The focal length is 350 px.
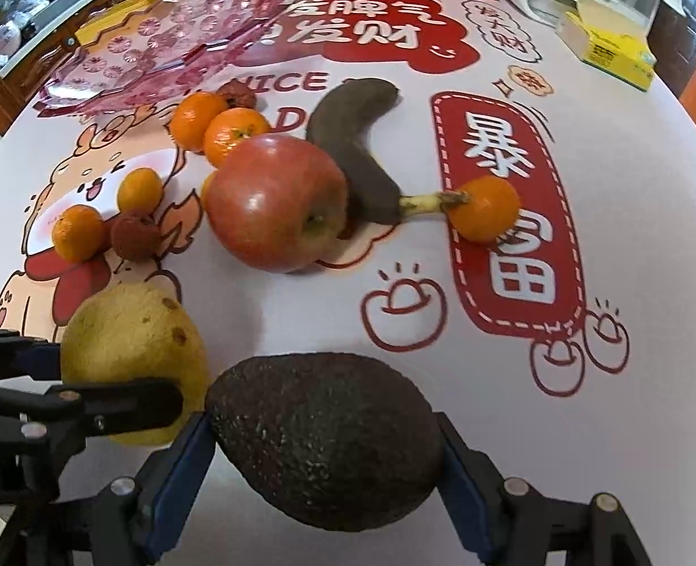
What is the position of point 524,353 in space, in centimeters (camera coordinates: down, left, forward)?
(3.4, -9.4, 16.3)

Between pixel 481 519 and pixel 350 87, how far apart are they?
9.76 inches

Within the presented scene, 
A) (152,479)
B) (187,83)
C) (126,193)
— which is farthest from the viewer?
(187,83)

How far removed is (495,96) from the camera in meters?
0.26

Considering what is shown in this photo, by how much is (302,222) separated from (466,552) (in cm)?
17.3

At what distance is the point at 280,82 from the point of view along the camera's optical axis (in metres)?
0.26

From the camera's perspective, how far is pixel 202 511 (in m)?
0.13

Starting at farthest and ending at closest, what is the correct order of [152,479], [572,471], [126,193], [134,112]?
[134,112], [126,193], [572,471], [152,479]

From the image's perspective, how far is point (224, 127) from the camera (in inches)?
7.29

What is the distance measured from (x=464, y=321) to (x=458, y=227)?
4.9cm

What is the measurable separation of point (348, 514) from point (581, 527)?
0.06m

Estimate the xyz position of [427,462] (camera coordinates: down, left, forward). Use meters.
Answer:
(0.046, -0.022, 0.080)

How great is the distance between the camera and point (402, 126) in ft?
0.76

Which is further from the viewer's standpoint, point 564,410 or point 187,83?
point 187,83

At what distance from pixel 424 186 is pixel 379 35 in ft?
0.75

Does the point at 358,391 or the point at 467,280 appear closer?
the point at 358,391

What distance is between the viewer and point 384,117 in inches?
9.29

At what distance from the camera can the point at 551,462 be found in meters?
0.14

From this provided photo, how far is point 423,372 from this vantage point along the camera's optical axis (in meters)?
0.16

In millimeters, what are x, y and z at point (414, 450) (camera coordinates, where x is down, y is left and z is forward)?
(42, -18, 79)

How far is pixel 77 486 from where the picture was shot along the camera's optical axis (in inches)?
5.09

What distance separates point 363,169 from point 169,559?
0.24 metres

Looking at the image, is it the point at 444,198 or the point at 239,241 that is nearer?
the point at 239,241
